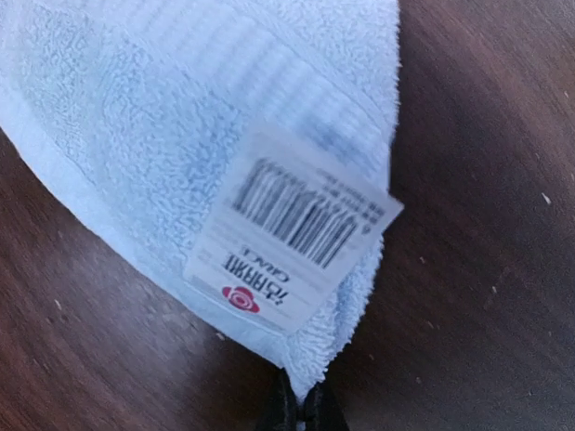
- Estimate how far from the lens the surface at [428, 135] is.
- 0.096 metres
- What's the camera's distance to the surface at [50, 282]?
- 0.091 metres
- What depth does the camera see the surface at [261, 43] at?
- 0.084 metres
